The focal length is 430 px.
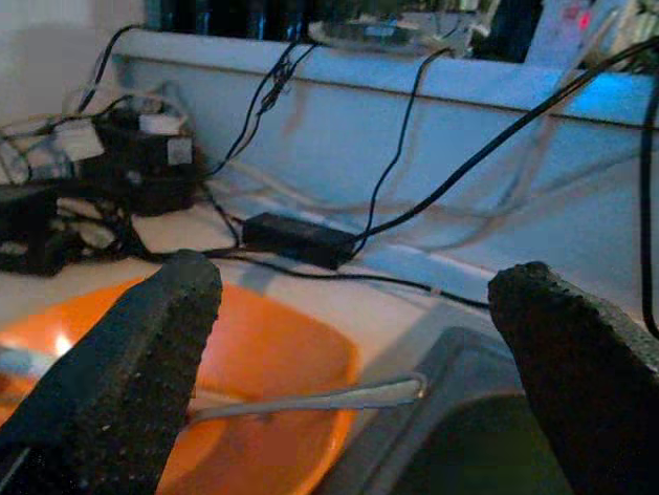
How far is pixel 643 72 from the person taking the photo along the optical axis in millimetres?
301

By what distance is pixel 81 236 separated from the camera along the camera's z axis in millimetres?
426

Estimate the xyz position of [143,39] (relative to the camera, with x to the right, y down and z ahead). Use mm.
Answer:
(-275, -307, 613)

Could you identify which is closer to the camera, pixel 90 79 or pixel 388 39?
pixel 388 39

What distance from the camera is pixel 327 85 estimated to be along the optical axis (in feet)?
1.506

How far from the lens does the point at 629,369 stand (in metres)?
0.063

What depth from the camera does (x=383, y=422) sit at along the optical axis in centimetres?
27.8

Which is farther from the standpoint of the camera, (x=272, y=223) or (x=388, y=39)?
(x=272, y=223)

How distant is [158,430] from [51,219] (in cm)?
42.9

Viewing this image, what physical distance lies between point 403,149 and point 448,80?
77mm

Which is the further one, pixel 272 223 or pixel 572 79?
pixel 272 223

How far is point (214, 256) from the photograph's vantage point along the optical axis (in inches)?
18.18

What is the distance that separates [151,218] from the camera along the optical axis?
0.543 m

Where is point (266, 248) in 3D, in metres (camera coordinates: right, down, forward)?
(-0.073, 0.001, 0.487)

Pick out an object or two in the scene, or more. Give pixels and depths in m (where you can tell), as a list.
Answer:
- bowl (258, 353)
- handle (321, 399): 0.199 m

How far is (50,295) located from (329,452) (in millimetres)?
311

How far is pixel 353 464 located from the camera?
0.245 m

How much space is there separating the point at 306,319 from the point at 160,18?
23.68 inches
